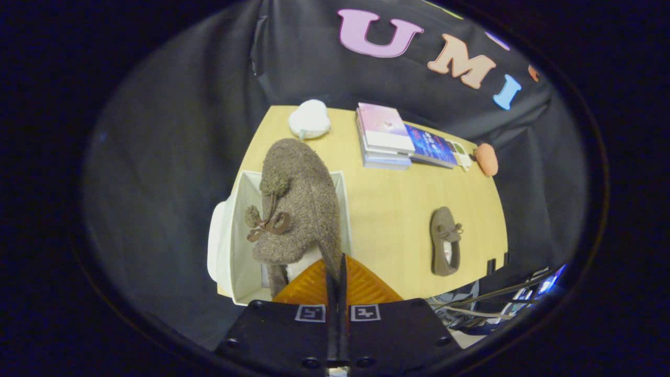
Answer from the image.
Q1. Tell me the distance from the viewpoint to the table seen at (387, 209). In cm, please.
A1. About 45.9 centimeters

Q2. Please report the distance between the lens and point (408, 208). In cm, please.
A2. About 47.2 centimeters

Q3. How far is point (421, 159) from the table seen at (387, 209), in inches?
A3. About 10.0 inches

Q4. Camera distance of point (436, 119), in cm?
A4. About 78.3 centimeters

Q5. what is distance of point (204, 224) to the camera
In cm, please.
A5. About 62.5 centimeters

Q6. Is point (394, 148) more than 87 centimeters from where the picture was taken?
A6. Nope

